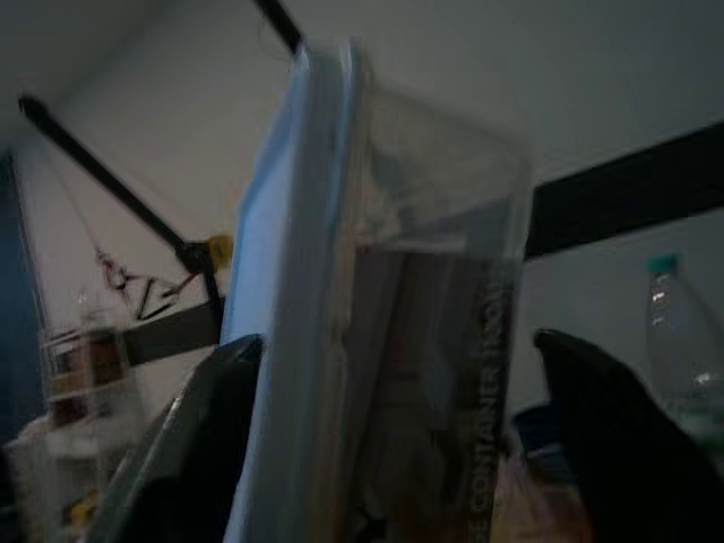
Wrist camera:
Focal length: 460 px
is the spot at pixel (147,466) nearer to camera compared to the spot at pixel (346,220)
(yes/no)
Yes
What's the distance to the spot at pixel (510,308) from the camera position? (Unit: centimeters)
11.0 cm
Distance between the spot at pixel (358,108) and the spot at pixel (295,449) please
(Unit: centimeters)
8.3 cm
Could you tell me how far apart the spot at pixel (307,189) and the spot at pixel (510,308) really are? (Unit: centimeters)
5.7 cm
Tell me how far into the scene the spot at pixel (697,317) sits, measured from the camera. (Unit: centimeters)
49.8 cm
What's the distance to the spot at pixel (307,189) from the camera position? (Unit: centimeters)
10.9 cm
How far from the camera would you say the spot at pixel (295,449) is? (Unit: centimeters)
9.4 cm
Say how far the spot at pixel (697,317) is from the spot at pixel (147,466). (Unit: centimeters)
58.8 cm
